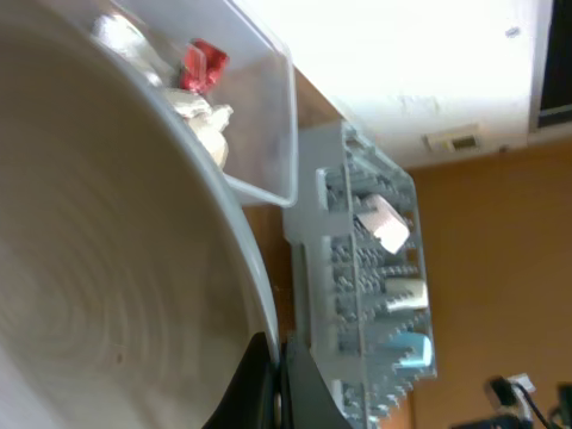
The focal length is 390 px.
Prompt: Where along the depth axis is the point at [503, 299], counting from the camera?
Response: 104.3 centimetres

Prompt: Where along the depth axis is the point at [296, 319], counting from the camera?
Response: 54.6 centimetres

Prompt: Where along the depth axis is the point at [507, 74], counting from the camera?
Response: 74.4 centimetres

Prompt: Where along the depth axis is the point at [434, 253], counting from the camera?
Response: 114.5 centimetres

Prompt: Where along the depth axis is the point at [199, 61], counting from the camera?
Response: 38.2 centimetres

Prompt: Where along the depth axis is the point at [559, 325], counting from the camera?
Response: 97.7 centimetres

